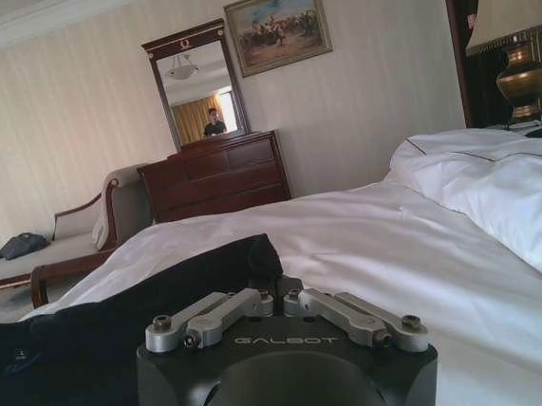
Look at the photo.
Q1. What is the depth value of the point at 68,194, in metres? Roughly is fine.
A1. 3.58 metres

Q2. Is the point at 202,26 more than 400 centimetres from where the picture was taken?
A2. no

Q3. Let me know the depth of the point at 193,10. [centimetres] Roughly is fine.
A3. 314 centimetres

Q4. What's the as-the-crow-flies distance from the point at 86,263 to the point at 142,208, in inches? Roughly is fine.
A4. 67 inches

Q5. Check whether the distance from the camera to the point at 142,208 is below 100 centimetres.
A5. no

